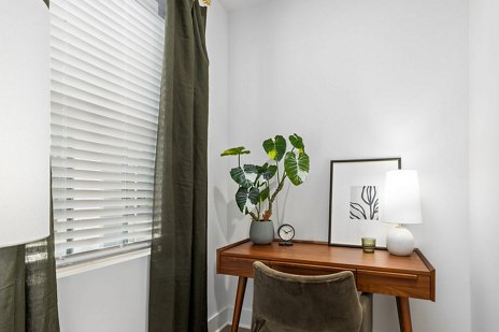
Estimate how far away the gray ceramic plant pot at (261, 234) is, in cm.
204.7
